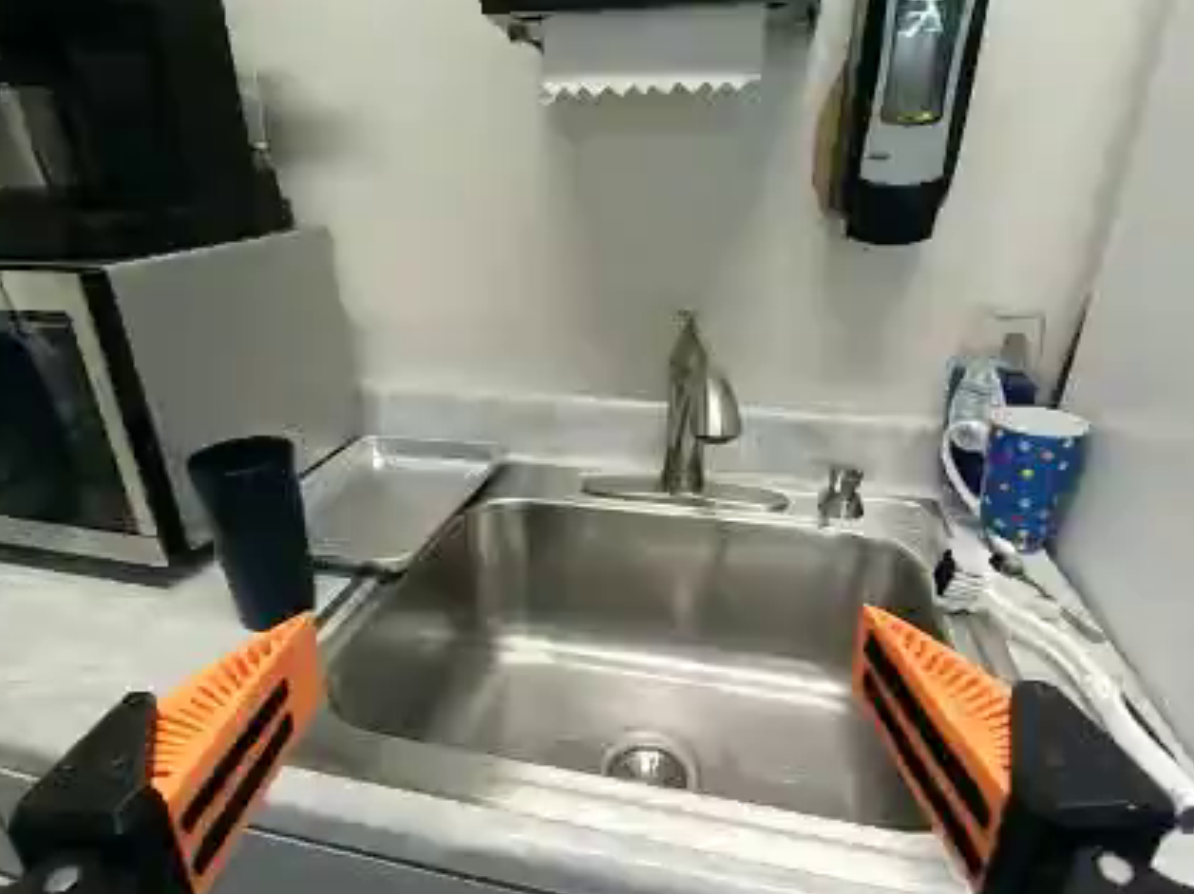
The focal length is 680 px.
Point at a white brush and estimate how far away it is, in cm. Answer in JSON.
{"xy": [1101, 687], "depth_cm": 52.5}
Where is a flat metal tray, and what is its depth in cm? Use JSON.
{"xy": [388, 502], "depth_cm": 87.4}
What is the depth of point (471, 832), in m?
0.454
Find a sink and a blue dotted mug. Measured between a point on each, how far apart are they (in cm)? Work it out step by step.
Sink: pixel (628, 607), depth ≈ 89.3 cm
Blue dotted mug: pixel (1030, 476), depth ≈ 69.9 cm
Gap in the image plane ≈ 43.6 cm
Depth gap = 89.3 - 69.9 = 19.4 cm
Distance = √(gap in the image plane² + depth gap²) = √(43.6² + 19.4²) = 47.7 cm
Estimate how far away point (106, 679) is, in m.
0.589
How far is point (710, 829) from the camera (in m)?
0.449
